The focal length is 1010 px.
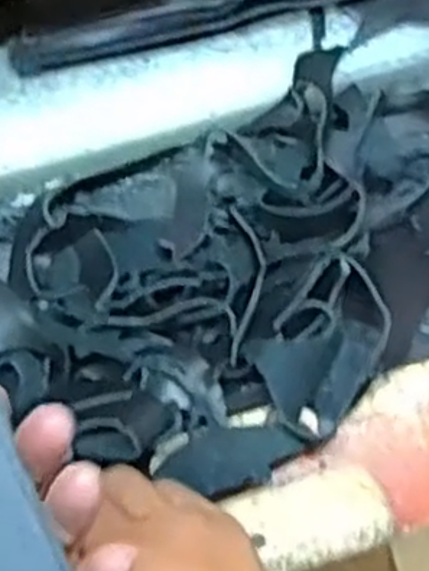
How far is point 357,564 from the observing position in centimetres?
133.7

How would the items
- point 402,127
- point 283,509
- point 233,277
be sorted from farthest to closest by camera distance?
1. point 402,127
2. point 233,277
3. point 283,509

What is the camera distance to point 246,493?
17.67 inches

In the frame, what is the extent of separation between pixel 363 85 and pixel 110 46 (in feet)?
0.428

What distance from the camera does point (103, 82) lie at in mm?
505

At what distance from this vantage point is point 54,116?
19.74 inches

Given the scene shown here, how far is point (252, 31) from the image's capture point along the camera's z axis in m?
0.511

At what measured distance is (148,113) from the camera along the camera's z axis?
0.509m

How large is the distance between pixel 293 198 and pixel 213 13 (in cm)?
9.9

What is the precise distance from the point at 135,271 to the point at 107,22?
0.126m

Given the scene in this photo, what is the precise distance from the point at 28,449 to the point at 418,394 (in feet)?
0.776

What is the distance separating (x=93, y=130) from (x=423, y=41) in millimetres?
172

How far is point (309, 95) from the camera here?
1.656ft

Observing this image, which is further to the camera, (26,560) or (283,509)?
(283,509)

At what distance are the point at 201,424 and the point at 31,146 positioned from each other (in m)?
0.160

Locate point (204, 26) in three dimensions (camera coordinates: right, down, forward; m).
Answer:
(-0.005, -0.128, 0.506)

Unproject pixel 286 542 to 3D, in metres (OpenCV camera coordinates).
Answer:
(0.031, 0.111, 0.431)

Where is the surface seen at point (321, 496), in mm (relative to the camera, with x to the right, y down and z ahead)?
(47, 94, 445)

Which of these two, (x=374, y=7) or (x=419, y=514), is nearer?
(x=419, y=514)

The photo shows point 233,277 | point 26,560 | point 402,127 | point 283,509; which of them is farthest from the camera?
point 402,127

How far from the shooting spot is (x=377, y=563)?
135.3 centimetres

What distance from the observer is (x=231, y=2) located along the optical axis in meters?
0.506
